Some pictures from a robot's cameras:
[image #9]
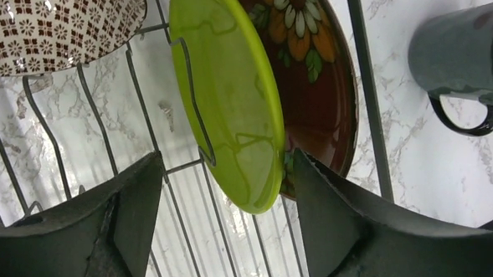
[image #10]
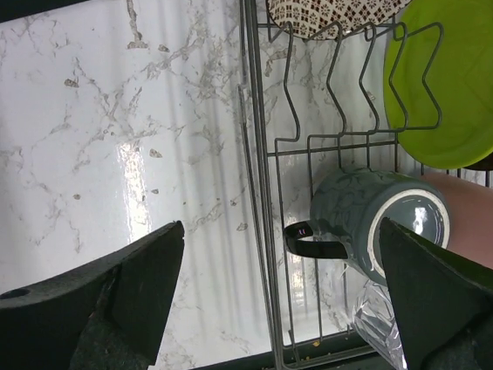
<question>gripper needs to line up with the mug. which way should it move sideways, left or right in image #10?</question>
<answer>Right</answer>
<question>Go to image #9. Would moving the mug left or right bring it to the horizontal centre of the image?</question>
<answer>Left</answer>
